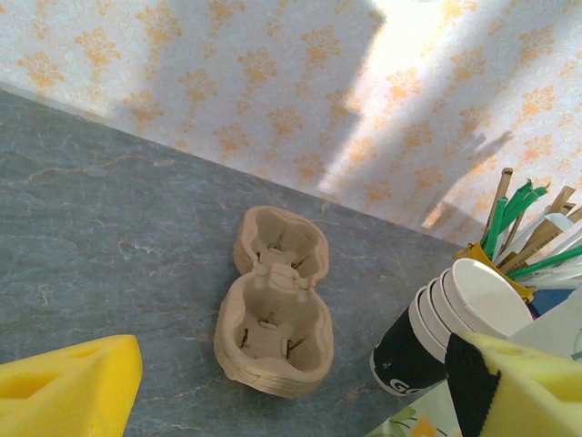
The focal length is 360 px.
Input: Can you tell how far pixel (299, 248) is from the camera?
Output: Approximately 45.1 centimetres.
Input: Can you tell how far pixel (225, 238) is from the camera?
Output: Approximately 47.0 centimetres.
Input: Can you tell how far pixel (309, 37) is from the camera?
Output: Approximately 49.7 centimetres.
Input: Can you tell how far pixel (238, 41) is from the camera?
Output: Approximately 49.7 centimetres.
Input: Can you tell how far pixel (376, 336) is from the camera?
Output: Approximately 45.5 centimetres.
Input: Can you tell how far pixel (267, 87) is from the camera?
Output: Approximately 54.1 centimetres.
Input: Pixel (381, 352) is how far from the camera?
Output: 40.0 centimetres or so.
